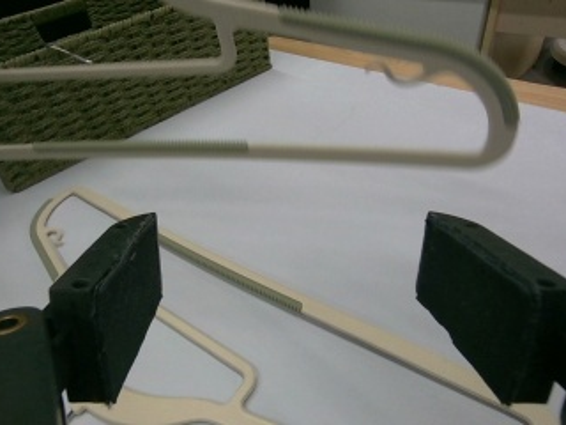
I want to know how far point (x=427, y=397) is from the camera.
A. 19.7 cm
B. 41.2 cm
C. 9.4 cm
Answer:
A
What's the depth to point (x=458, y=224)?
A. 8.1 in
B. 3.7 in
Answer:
B
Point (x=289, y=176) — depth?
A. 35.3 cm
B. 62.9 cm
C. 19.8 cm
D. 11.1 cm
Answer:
A
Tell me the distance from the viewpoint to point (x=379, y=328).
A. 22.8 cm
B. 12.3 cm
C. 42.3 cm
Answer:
A
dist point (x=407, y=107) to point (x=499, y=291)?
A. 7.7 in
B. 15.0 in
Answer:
B
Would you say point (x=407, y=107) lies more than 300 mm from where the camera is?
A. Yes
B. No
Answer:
A
